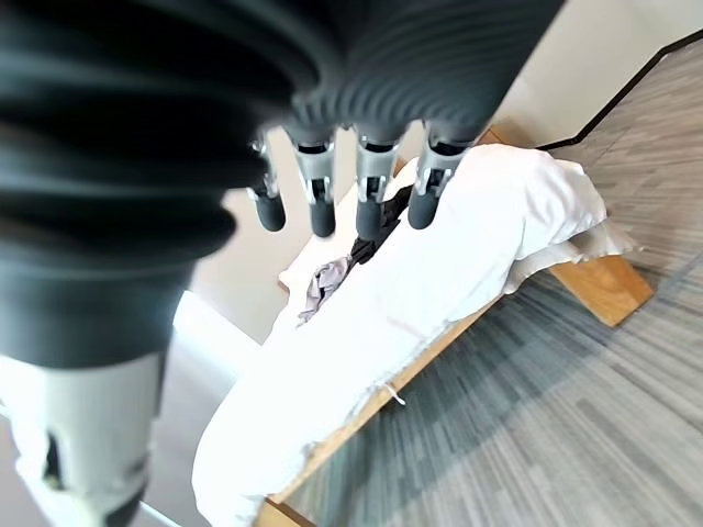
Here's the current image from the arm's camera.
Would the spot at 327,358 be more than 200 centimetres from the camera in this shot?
No
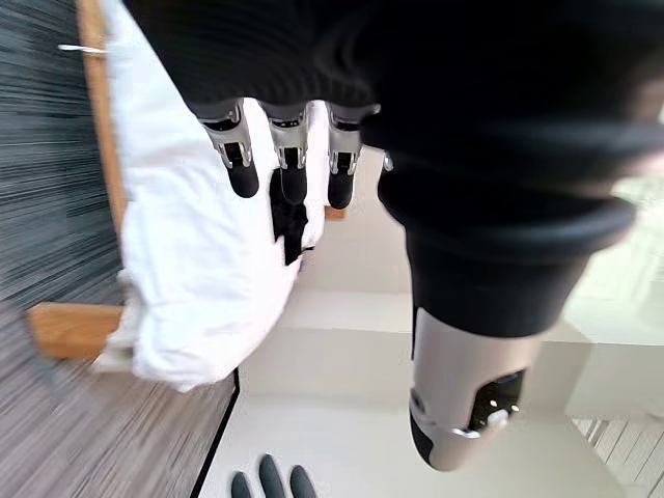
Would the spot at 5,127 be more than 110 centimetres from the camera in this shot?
No
